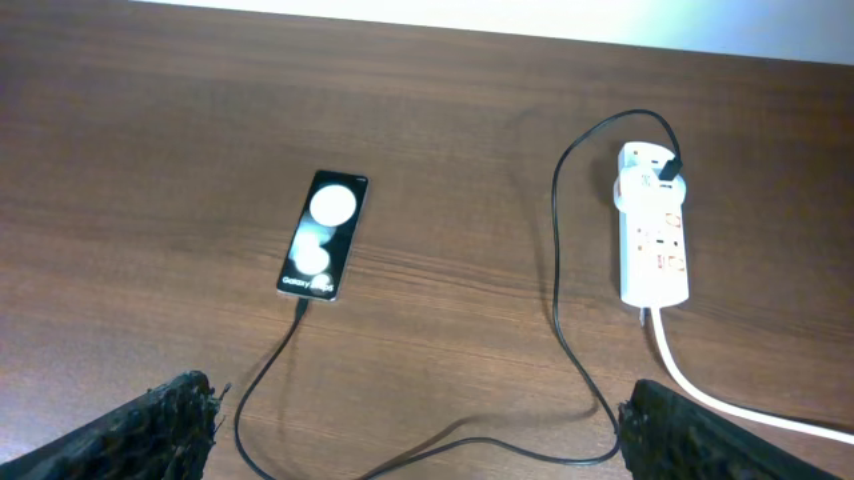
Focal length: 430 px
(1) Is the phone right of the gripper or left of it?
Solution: It's left for the phone.
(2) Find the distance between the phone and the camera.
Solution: The phone sits about 50.8 cm away.
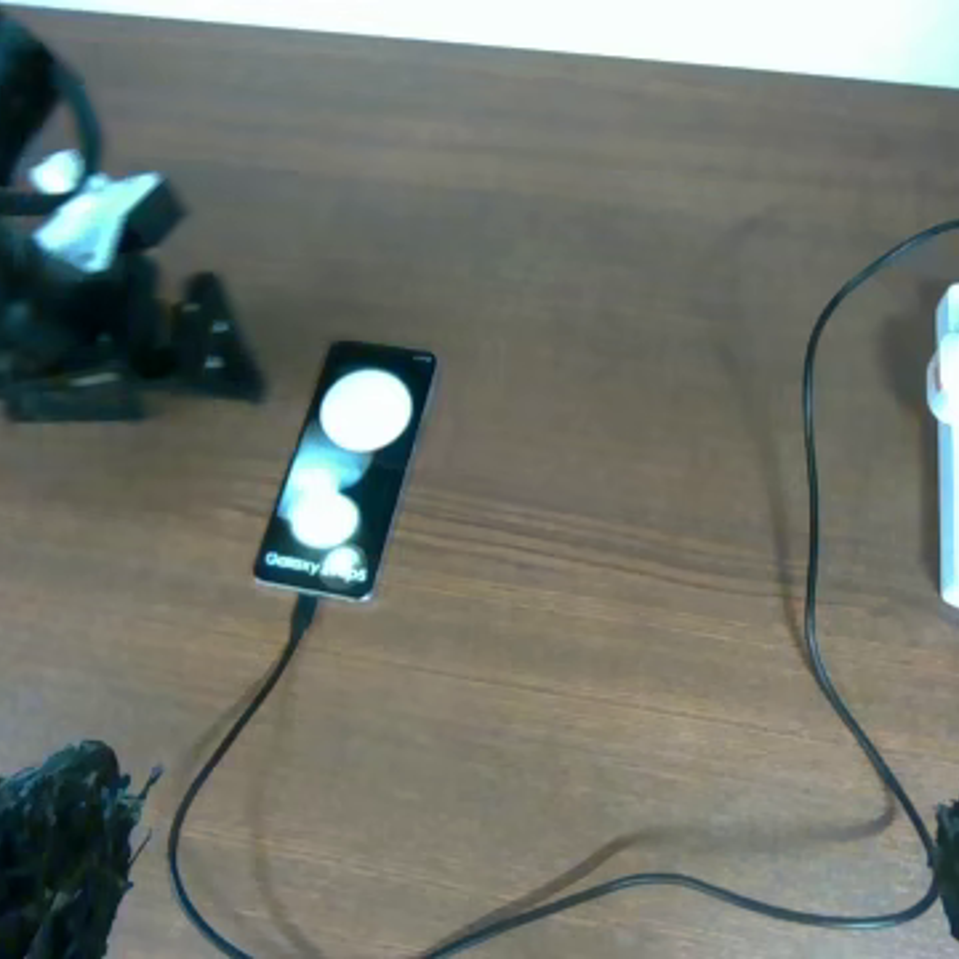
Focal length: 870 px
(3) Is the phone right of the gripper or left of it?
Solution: It's left for the phone.
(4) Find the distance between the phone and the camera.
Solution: The phone sits about 50.8 cm away.
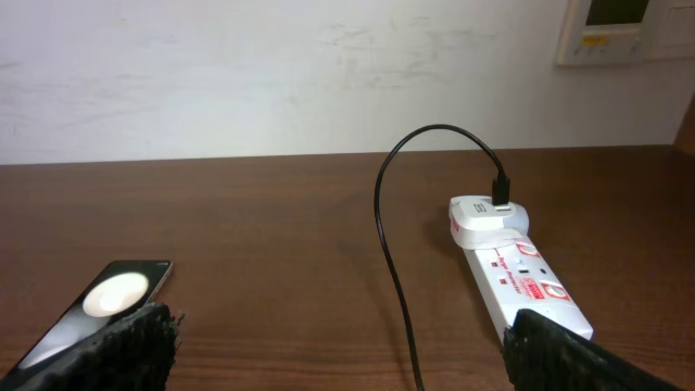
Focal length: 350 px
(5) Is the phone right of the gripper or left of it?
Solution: It's left for the phone.
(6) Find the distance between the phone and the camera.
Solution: The phone sits about 34.7 cm away.
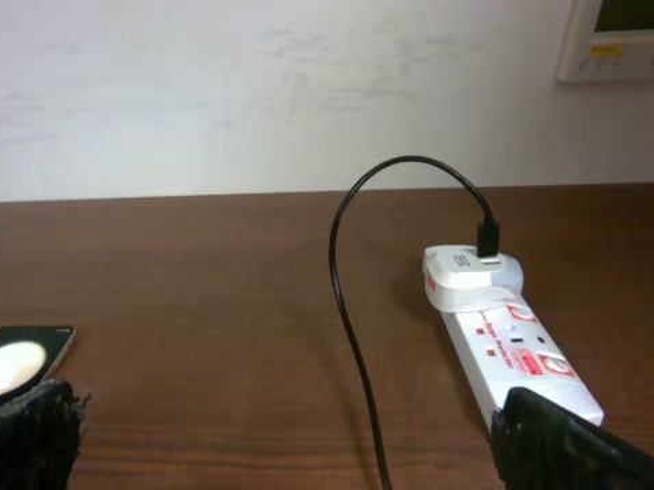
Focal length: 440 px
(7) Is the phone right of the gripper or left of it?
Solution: It's left for the phone.
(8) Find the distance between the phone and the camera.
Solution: The phone sits about 34.7 cm away.
